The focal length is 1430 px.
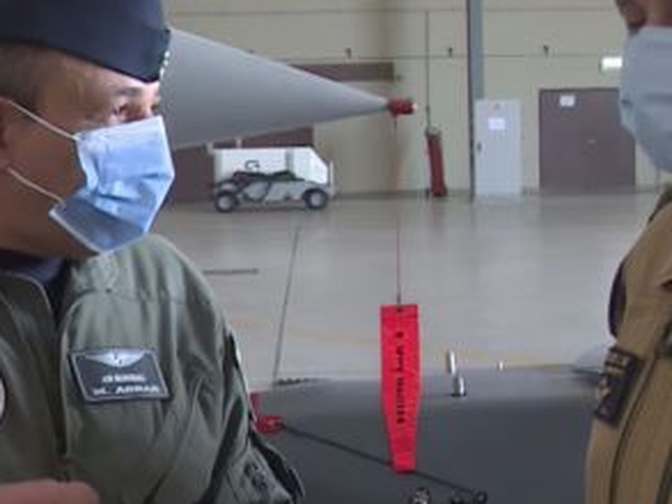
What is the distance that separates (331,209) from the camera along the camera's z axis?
25.1 m

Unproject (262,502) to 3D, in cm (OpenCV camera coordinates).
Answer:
(-9, 30, 170)

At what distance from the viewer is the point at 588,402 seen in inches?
179

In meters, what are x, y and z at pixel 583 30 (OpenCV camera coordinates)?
(4.98, -4.44, 28.63)

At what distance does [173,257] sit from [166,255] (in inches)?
0.5

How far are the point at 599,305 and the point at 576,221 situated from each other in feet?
28.8

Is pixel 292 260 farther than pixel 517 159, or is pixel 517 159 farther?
pixel 517 159

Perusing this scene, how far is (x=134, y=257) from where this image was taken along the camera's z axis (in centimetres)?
172

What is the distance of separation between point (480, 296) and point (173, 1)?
16667 mm

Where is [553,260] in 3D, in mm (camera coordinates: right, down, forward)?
(2325, 85, 15138)

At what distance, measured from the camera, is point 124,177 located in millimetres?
1584

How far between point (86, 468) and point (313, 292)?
11820mm

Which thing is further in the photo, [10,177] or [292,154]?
[292,154]

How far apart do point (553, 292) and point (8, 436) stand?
11285 millimetres

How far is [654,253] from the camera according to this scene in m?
1.63

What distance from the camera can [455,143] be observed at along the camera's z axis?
94.7ft

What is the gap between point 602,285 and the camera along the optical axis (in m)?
13.0

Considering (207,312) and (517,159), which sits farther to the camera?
(517,159)

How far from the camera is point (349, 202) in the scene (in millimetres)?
27053

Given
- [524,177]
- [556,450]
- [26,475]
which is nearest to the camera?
[26,475]

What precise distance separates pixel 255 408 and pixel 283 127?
1643 mm

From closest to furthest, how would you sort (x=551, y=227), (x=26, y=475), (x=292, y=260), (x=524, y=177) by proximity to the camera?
(x=26, y=475), (x=292, y=260), (x=551, y=227), (x=524, y=177)

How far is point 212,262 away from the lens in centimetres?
1622
